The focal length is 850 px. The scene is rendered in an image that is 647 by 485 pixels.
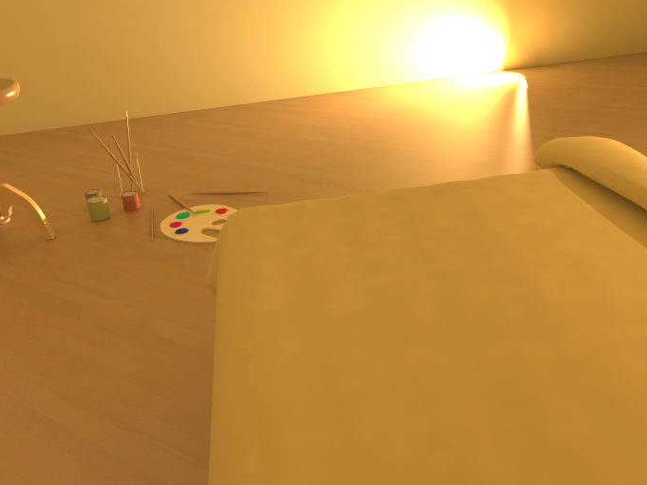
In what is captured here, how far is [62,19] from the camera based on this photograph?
4.28 m

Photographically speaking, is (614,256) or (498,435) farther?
(614,256)

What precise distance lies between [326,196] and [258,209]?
1309 millimetres

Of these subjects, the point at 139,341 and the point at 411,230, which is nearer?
the point at 411,230

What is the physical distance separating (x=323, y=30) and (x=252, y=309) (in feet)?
10.9

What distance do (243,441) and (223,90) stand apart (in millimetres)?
3649

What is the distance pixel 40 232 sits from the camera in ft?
9.88

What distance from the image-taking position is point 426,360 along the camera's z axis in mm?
1162

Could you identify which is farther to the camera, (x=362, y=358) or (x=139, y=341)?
(x=139, y=341)

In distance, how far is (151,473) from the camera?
1678 mm

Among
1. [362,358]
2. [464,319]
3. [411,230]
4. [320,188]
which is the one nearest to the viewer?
[362,358]

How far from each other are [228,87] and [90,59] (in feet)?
2.41

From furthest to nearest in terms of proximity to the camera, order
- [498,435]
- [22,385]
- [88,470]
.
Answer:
[22,385] → [88,470] → [498,435]

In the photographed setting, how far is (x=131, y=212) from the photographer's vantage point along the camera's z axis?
122 inches

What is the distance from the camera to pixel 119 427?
6.02ft

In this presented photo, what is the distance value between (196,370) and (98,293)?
0.61 metres

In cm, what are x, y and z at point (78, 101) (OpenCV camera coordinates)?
(-130, -75, 444)

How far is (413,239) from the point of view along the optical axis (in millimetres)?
1550

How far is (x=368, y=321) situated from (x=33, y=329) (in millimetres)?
1344

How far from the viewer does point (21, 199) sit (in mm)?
2878

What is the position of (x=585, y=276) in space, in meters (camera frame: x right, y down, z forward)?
(0.41, 0.05, 1.35)

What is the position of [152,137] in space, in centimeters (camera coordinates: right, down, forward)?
(-83, -51, 410)

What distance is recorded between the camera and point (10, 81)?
9.21 ft
